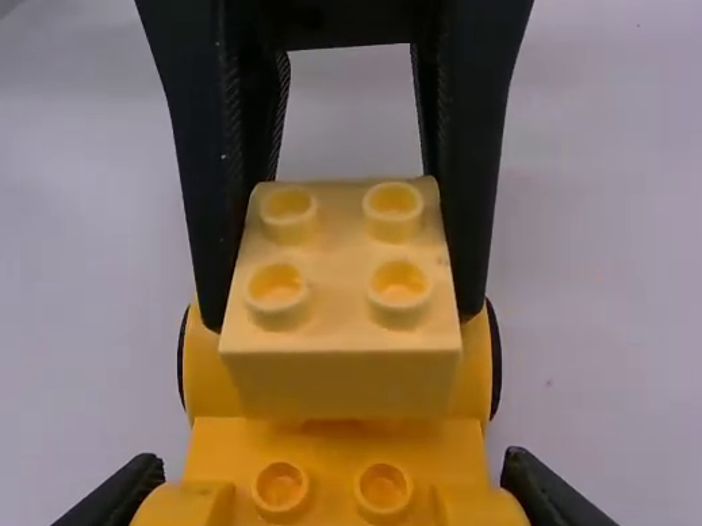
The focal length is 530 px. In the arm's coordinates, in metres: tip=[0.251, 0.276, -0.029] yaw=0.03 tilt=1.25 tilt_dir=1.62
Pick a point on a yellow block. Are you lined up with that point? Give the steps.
Yellow block: pixel (340, 329)
Where the gripper would land if lowered vertically: (328, 481)
Gap right in the picture ≈ 0.004 m
Gap up in the picture ≈ 0.004 m
Picture right, in the arm's axes = (cos(yaw), sin(yaw)) = (cos(0.03), sin(0.03)) = (1.000, 0.030)
Picture up, in the arm's axes = (-sin(yaw), cos(yaw)) = (-0.030, 1.000)
Move = gap right × picture right + gap up × picture up = 0.004 × (1.000, 0.030) + 0.004 × (-0.030, 1.000) = (0.004, 0.004) m
New position = tip + move = (0.251, 0.276) + (0.004, 0.004) = (0.255, 0.280) m
Length of the move = √(0.004² + 0.004²) = 0.006 m
Lined up (within 0.02 m)? 0.006 < 0.02, so yes
